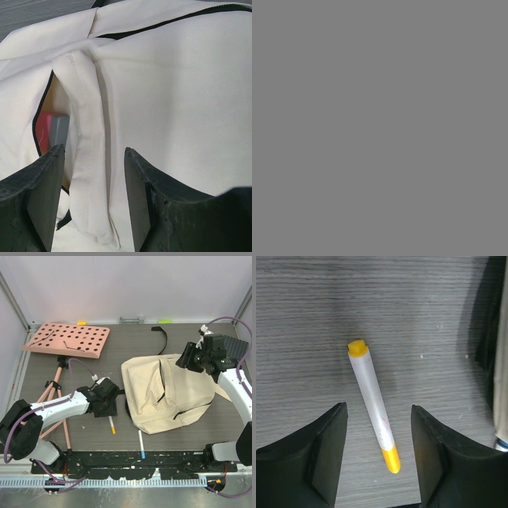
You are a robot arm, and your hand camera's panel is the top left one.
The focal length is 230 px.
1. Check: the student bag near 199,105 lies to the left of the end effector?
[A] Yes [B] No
[B] No
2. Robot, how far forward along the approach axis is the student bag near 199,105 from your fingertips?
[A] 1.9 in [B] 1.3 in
[A] 1.9 in
